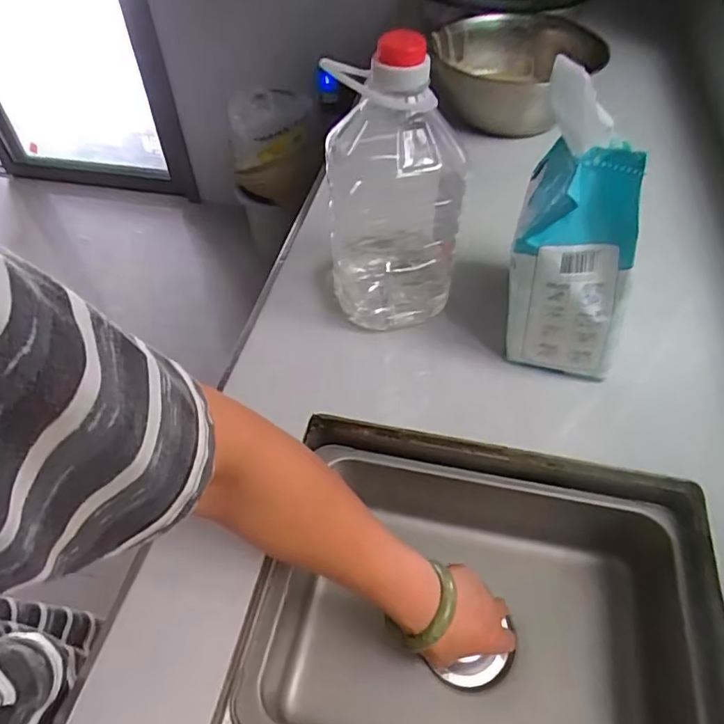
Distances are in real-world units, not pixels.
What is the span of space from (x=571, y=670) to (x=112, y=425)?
527mm

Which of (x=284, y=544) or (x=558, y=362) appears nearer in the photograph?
(x=284, y=544)

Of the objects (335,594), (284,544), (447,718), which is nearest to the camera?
(284,544)

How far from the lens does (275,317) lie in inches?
24.82

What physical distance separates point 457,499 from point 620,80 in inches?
39.58

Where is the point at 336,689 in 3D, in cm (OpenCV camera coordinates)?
(-2.2, 28.7, 48.9)

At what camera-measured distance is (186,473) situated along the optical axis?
0.27 meters

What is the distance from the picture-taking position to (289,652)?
1.635 ft

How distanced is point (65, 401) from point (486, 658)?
456 mm

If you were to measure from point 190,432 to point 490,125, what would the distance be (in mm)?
731

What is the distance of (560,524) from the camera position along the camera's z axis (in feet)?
1.83

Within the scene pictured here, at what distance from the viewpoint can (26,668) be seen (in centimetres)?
37.5

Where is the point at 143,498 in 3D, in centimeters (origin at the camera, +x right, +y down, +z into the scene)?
(-9.9, 6.2, 25.3)

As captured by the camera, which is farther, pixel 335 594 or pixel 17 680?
pixel 335 594

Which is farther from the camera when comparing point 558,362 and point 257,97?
point 257,97

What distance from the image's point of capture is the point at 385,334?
1.971 feet

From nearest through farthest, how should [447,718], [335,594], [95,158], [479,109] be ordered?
1. [447,718]
2. [335,594]
3. [479,109]
4. [95,158]

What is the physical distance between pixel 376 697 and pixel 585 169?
18.88 inches

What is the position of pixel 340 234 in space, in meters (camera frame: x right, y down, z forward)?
(-0.024, -0.142, 0.620)

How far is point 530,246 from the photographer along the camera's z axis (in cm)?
47.7

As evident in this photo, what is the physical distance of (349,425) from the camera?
536 mm

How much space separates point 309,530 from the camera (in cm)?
35.6

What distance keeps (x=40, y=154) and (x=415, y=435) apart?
1.61 metres
